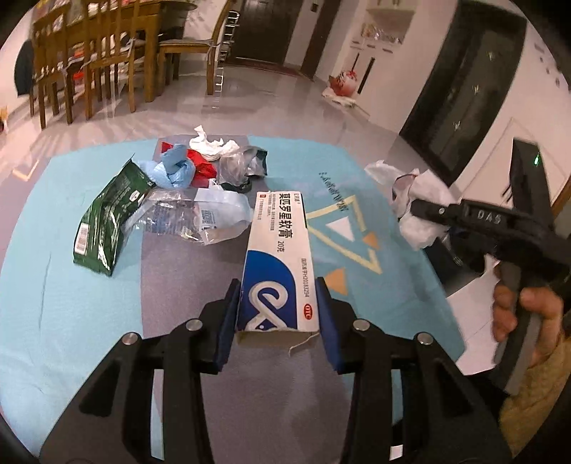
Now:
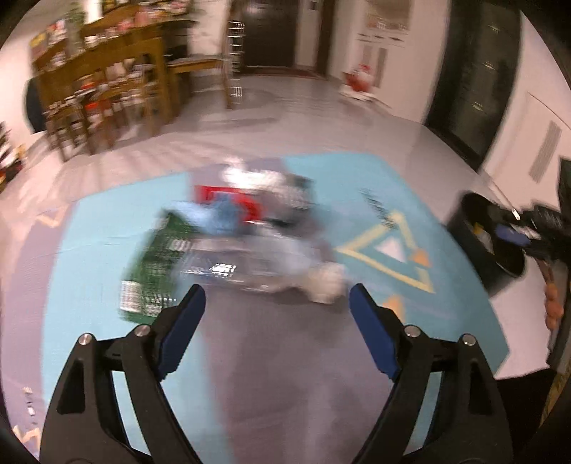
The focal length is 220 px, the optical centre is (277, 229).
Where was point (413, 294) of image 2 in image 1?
[360, 272]
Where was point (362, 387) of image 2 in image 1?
[300, 355]
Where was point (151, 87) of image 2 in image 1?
[139, 65]
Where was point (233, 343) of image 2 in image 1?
[171, 292]
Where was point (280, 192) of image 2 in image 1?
[234, 157]
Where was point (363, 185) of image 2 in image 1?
[321, 169]
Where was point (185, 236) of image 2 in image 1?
[142, 188]
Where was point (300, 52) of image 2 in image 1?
[292, 51]
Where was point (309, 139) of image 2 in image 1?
[283, 132]
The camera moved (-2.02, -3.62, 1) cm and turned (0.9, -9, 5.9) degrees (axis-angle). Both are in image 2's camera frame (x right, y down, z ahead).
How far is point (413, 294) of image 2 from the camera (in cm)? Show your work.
Match in image 1: (360, 272)
Lens distortion: too large to triangulate
Depth ≈ 22.1 cm
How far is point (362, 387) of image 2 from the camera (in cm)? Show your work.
Match in image 1: (300, 355)
Lens distortion: too large to triangulate
Depth ≈ 15.6 cm
